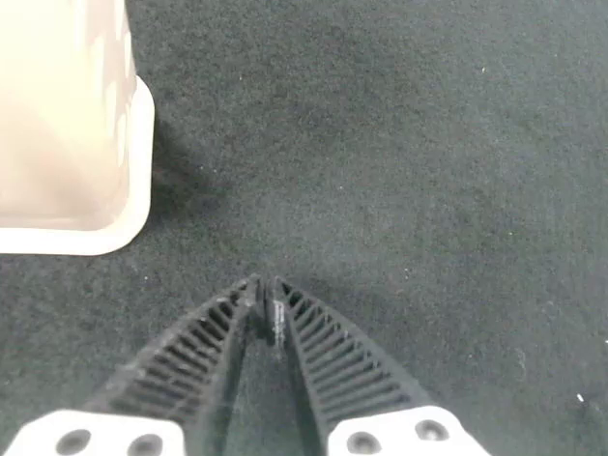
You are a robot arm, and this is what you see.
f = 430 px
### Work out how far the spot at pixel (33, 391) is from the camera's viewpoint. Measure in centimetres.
Its depth is about 14.4 cm.

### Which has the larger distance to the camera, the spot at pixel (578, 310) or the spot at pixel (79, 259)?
the spot at pixel (578, 310)

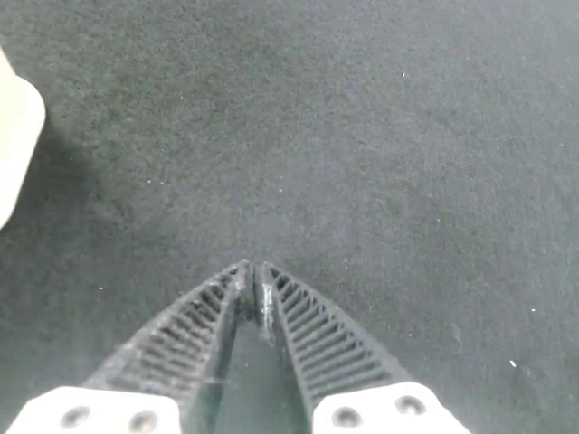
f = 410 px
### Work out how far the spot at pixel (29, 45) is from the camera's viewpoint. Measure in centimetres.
Its depth is about 18.4 cm.

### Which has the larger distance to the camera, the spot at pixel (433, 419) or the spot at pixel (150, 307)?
the spot at pixel (150, 307)

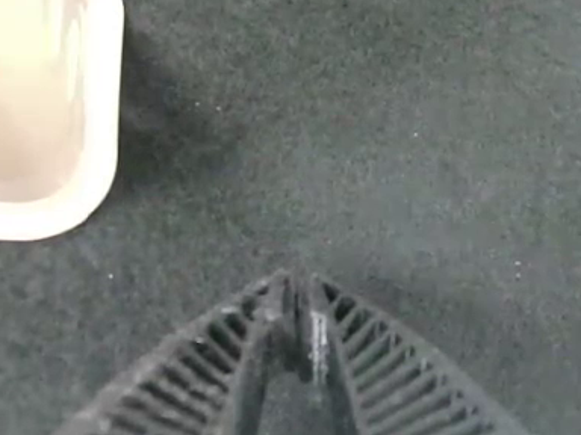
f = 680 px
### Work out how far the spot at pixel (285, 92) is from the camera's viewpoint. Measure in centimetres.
Its depth is about 18.6 cm.

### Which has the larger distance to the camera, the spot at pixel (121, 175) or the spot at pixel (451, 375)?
the spot at pixel (121, 175)

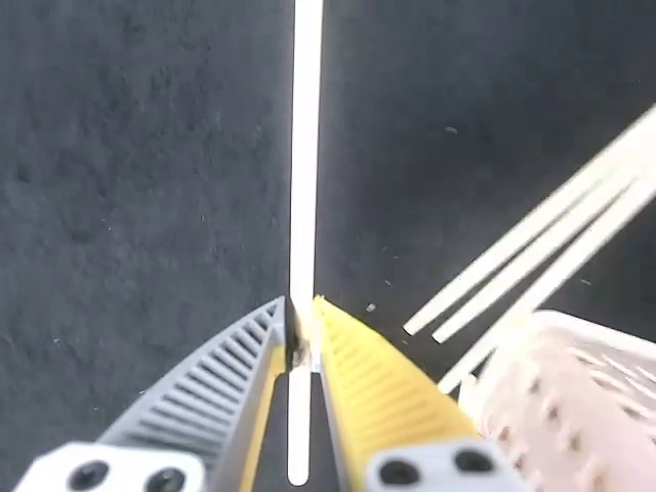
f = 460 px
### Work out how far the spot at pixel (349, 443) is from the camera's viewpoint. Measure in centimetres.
Its depth is about 8.6 cm.

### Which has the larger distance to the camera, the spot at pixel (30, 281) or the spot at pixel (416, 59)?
the spot at pixel (30, 281)

